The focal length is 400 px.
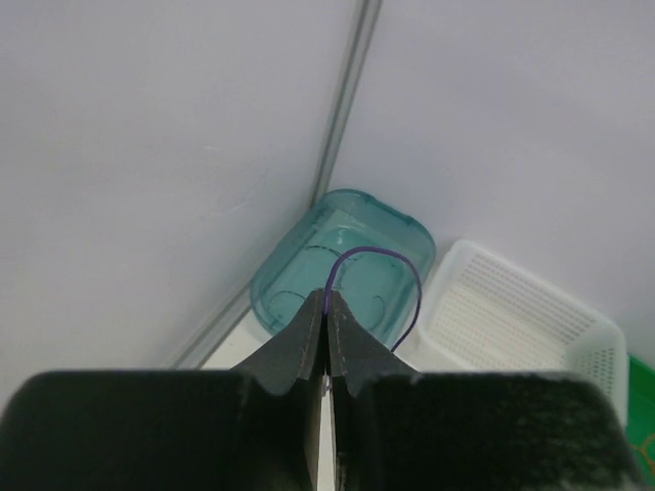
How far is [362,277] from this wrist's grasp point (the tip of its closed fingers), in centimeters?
65.2

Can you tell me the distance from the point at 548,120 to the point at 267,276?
1.625 feet

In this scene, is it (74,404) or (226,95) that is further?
(226,95)

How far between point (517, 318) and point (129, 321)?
70.5 centimetres

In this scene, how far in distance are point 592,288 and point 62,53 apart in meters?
0.818

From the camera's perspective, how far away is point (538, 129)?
593 mm

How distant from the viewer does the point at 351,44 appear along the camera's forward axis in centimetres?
61.8

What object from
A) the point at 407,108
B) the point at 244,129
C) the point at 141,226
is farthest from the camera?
the point at 407,108

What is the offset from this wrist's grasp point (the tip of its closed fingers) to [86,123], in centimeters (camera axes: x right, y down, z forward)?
(-17.5, -11.0, 13.9)

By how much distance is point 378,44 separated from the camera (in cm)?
62.8

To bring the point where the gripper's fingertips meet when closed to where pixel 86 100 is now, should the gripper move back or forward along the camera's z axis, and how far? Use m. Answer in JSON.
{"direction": "forward", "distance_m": 0.129}

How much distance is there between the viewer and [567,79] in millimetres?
534

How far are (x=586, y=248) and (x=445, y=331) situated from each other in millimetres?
281

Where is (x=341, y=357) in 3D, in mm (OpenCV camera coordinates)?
(2, 22, 85)

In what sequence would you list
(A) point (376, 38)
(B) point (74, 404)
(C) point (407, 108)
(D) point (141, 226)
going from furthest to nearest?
1. (C) point (407, 108)
2. (A) point (376, 38)
3. (D) point (141, 226)
4. (B) point (74, 404)

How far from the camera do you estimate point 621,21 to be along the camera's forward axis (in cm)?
47.1

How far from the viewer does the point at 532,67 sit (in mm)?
545

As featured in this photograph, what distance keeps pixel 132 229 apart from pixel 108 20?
0.196 metres

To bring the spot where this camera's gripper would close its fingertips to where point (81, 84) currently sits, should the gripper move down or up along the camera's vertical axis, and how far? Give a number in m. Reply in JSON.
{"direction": "up", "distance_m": 0.130}

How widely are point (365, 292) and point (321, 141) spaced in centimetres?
29.7

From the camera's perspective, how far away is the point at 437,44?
586mm

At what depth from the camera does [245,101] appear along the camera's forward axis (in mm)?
456

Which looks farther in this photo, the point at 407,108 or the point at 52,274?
the point at 407,108

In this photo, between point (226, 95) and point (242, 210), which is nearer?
point (226, 95)

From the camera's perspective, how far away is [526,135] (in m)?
0.606

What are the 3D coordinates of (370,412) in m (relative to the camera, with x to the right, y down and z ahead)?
(0.003, 0.013, 0.032)

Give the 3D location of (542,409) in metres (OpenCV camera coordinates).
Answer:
(0.017, 0.012, 0.031)
